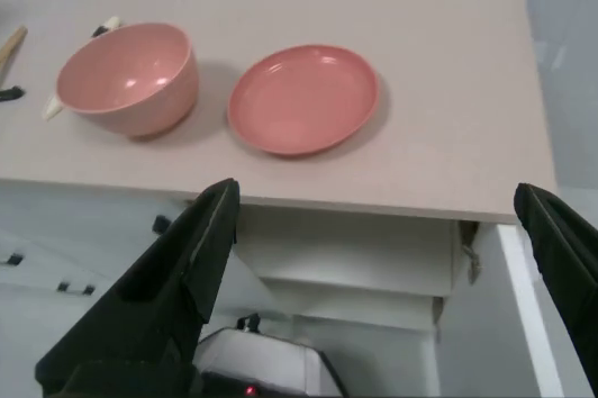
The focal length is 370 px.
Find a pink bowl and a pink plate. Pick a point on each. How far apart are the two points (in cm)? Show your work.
Pink bowl: pixel (127, 82), depth ≈ 44.9 cm
Pink plate: pixel (305, 95), depth ≈ 44.2 cm
Gap in the image plane ≈ 22.0 cm
Depth gap = 44.9 - 44.2 = 0.7 cm
Total distance = √(gap in the image plane² + depth gap²) = √(22.0² + 0.7²) = 22.0 cm
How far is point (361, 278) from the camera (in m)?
0.708
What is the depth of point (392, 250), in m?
0.720
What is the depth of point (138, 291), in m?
0.077
